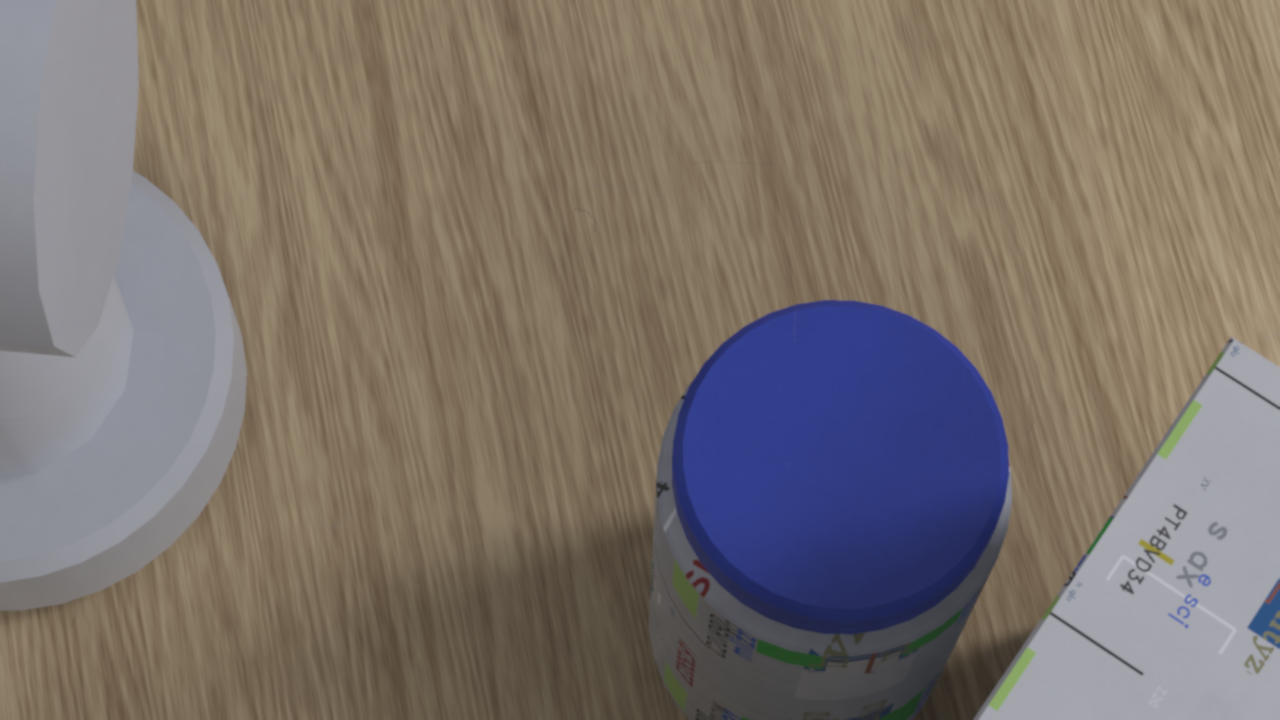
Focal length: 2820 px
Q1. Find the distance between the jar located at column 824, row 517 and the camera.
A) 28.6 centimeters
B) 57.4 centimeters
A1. B

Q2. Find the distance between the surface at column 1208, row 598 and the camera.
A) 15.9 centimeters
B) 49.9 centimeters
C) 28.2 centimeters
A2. B

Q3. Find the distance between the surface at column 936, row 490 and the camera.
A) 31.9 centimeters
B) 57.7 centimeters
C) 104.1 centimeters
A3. B

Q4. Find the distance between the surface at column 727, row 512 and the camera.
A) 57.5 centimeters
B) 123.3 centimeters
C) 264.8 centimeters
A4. A

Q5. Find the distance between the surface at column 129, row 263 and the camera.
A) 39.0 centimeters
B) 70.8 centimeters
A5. B

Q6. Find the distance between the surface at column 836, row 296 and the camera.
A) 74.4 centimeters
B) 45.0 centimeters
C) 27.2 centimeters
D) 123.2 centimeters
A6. A

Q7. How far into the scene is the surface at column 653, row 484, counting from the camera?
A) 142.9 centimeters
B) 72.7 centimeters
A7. B

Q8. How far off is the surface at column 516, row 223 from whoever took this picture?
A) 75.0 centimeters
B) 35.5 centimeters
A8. A

